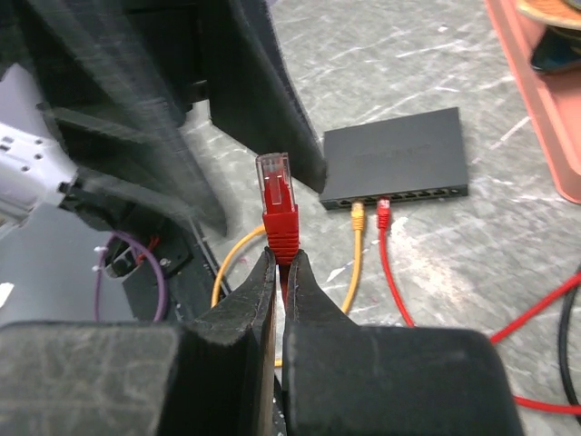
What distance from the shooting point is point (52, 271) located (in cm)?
59.5

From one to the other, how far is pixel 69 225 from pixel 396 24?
63.5 centimetres

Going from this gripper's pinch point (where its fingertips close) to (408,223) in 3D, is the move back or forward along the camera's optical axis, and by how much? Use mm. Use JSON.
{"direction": "forward", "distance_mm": 237}

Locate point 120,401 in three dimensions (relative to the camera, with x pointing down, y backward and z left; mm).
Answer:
(16, -30, 15)

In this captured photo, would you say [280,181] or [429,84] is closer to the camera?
[280,181]

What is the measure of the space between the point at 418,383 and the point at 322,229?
395 millimetres

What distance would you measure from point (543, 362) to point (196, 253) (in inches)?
15.61

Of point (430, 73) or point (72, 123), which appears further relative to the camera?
point (430, 73)

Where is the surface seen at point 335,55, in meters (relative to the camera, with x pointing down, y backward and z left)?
(-0.244, -0.542, -0.058)

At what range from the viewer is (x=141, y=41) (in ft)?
0.46

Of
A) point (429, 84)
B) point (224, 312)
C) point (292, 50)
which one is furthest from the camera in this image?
point (292, 50)

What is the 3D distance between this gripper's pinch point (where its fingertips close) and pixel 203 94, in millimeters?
93

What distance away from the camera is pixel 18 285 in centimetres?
61.6

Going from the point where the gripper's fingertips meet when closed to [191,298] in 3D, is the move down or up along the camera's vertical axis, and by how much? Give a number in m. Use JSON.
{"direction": "down", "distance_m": 0.087}

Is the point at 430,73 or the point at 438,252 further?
the point at 430,73

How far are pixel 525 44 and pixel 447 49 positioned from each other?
10.5 centimetres

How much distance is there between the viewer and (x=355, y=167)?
414 mm

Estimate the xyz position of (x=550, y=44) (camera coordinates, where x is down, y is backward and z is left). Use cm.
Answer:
(-16.7, -34.4, -24.7)

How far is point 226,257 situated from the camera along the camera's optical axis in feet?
1.48

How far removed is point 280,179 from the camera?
13.1 centimetres

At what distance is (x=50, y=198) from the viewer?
1.314ft

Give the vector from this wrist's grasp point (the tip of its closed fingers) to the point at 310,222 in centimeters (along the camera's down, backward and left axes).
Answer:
(-1.1, -28.7, -2.2)

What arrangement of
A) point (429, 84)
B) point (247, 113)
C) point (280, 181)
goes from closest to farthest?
point (280, 181)
point (247, 113)
point (429, 84)

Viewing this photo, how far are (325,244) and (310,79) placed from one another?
274 millimetres

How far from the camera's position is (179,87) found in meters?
0.17

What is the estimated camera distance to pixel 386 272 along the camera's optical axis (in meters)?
0.37

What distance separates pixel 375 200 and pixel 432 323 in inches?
5.57
